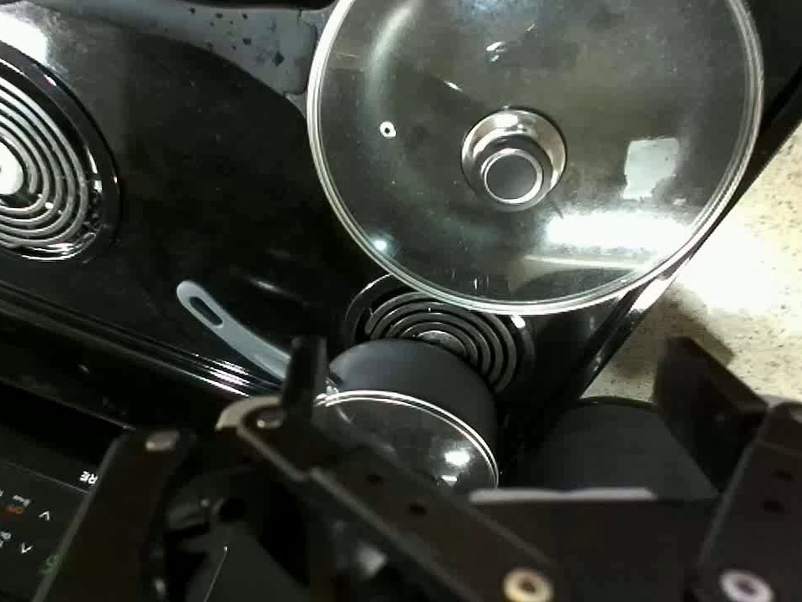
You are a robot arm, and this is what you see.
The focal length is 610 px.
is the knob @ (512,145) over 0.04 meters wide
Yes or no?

yes

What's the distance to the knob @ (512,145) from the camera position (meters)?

0.43

